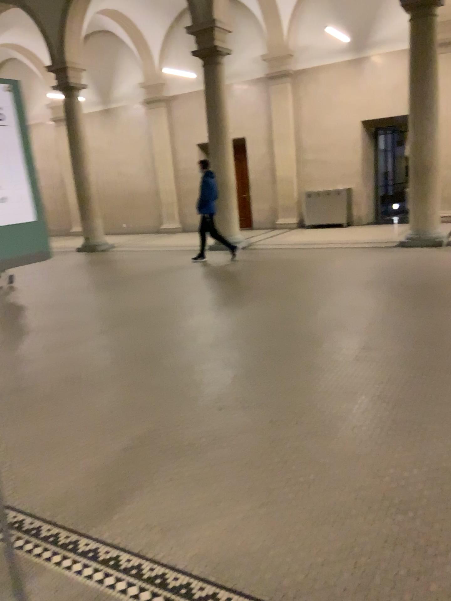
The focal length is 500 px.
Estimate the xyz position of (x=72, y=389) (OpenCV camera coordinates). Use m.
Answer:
(-1.22, 0.77, 4.04)

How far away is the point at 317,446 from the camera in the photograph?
2900 mm

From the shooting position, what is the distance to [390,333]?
4.62 m

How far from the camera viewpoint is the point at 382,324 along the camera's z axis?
16.1ft

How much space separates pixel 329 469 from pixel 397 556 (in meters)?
0.65

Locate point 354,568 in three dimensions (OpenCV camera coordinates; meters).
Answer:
(0.52, 1.09, 2.00)

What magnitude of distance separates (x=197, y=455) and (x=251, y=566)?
0.92 m

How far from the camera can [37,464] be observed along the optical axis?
9.74ft

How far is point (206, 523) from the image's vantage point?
233cm

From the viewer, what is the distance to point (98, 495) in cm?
261

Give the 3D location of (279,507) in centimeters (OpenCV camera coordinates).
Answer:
(26, 102, 240)

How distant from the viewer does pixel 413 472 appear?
2.57 metres

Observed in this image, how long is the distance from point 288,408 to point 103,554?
1577 millimetres

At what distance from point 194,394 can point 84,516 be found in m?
1.42

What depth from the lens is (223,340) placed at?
4855 millimetres

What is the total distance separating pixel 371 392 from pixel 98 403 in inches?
78.0

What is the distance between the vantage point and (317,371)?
3.97 meters
